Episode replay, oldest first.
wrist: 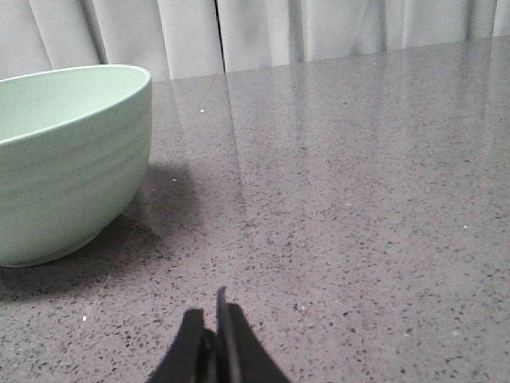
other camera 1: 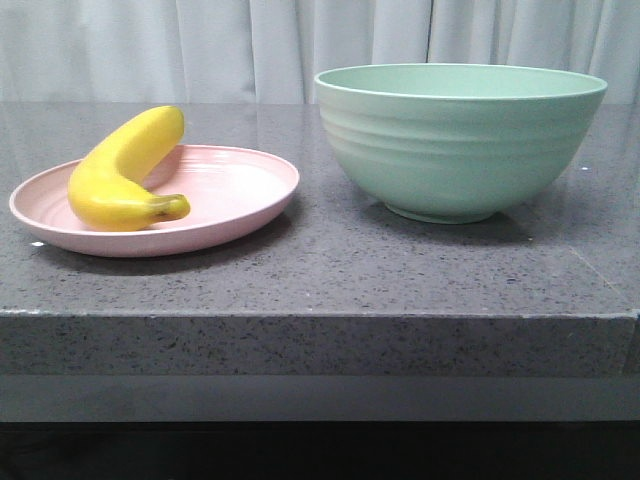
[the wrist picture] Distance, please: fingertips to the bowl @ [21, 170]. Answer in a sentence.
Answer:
I estimate 15.3 centimeters.
